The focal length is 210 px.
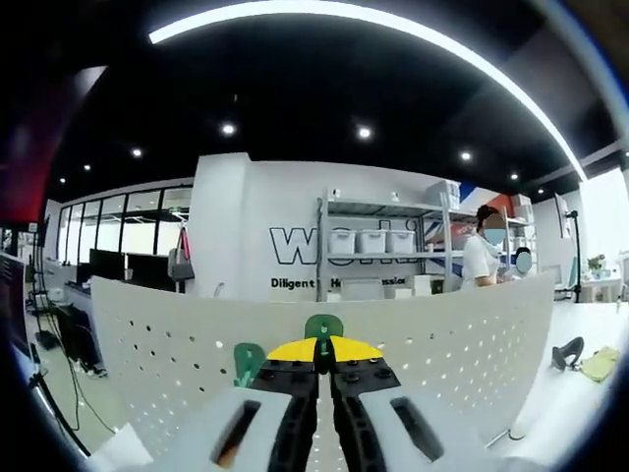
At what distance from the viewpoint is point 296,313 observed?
5.66 inches

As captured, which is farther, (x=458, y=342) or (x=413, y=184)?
(x=413, y=184)

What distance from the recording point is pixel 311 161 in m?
2.785

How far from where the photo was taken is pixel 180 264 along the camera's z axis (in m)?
1.974

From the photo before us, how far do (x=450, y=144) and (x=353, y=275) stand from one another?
255.8 centimetres

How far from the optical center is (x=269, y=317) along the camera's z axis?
0.142 meters

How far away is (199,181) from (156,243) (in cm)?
154.5

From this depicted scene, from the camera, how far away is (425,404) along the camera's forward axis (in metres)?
0.041

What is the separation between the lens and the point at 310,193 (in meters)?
2.712

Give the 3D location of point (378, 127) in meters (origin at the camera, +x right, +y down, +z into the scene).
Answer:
(0.804, -1.544, 2.450)

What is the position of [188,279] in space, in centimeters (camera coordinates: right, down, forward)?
(-160.2, 47.3, 213.8)

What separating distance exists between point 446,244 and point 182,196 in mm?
4039

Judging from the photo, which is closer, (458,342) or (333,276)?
(458,342)

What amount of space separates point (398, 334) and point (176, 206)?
3.825 m

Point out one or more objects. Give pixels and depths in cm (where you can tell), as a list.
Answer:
- yellowish cloth [600, 363]
- person [484, 258]: 108.6 cm
- green hook assembly [323, 325]: 12.4 cm
- white perforated mounting plate [146, 339]

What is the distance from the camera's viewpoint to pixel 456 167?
9.901 feet

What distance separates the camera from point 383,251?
2112mm

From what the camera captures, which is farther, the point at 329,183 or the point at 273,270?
the point at 329,183
